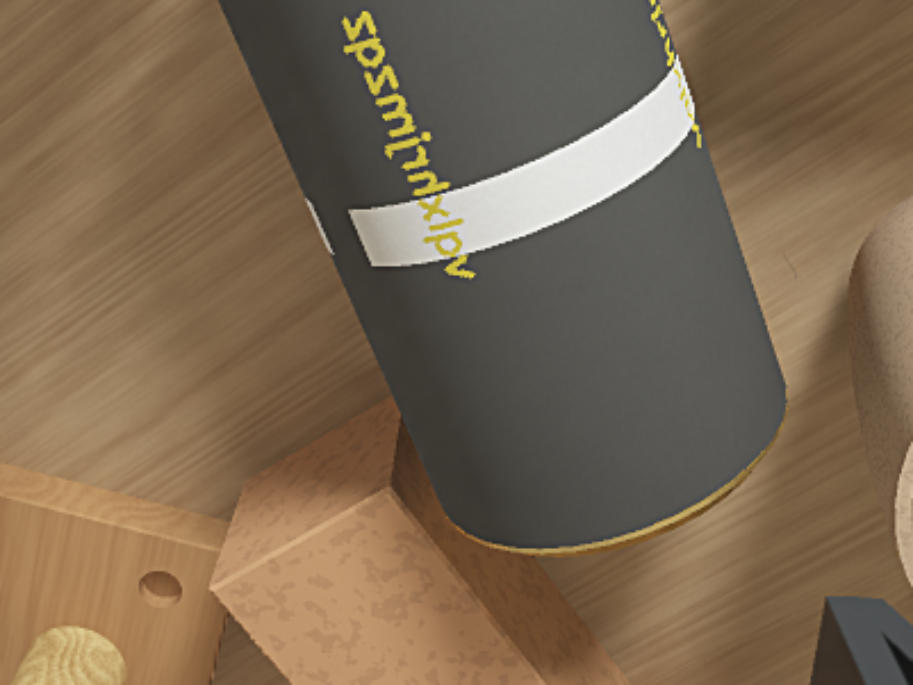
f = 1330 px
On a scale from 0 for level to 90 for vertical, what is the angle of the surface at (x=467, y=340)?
~19 degrees
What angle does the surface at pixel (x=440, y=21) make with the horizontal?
~4 degrees
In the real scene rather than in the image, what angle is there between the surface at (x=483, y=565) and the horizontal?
~90 degrees
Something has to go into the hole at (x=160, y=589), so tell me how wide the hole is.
~0.01 metres
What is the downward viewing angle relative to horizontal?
~64 degrees
